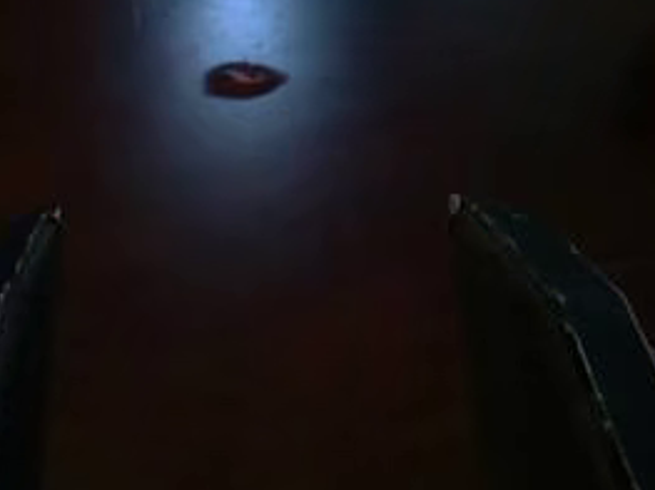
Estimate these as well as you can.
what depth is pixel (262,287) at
Approx. 0.309 m.
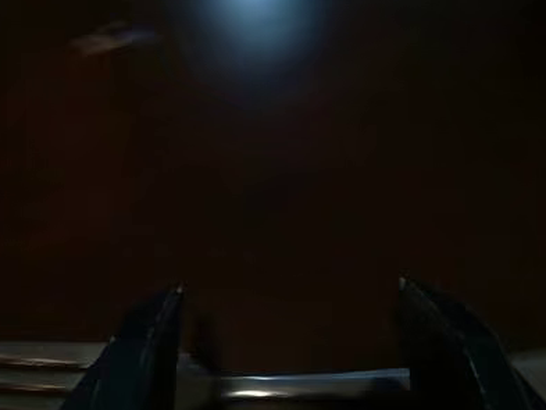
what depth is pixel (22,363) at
Approx. 0.120 m.
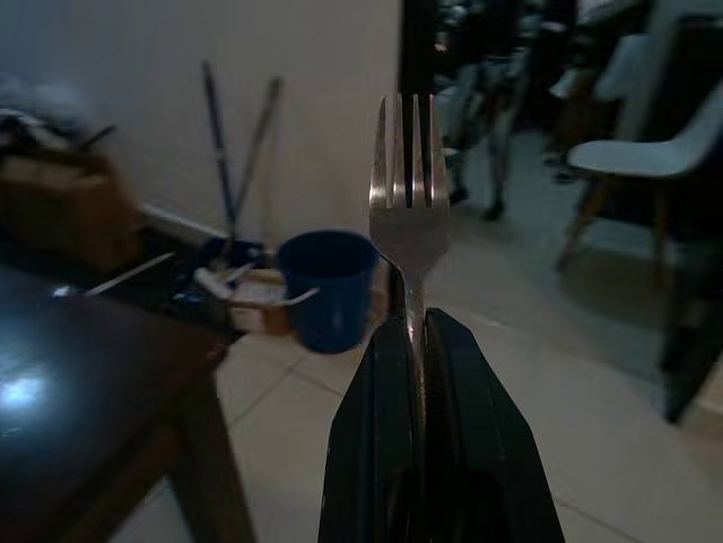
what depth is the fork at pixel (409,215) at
Approx. 0.120 m.
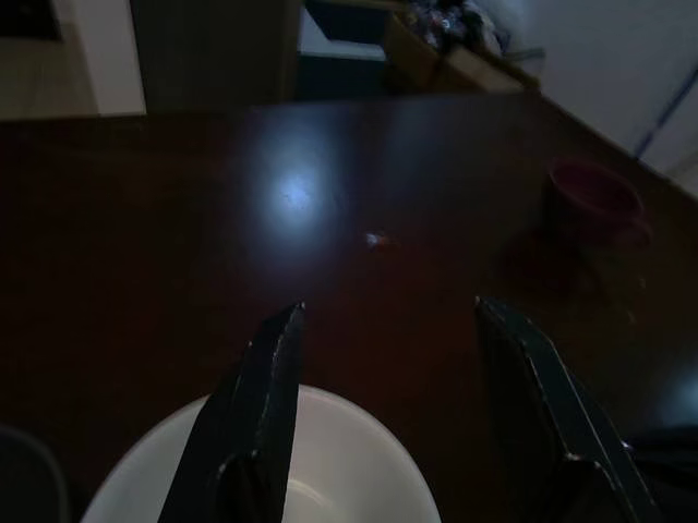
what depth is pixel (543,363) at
Approx. 0.079 m.
